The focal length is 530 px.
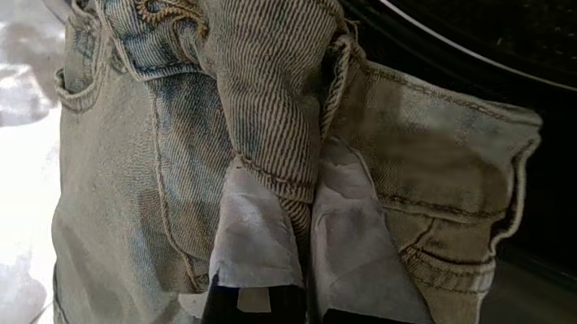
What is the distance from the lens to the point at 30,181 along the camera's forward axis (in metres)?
0.640

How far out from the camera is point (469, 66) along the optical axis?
0.317 m

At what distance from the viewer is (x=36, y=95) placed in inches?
25.59

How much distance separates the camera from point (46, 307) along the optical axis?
0.629 meters

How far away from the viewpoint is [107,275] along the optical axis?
0.735ft

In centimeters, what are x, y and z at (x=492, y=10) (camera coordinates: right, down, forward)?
(16.3, -12.3, 43.6)

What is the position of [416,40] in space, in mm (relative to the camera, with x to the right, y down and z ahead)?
(76, -73, 323)

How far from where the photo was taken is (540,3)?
0.429m

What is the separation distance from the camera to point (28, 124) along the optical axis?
64.6 centimetres

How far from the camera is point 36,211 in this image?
2.091 ft

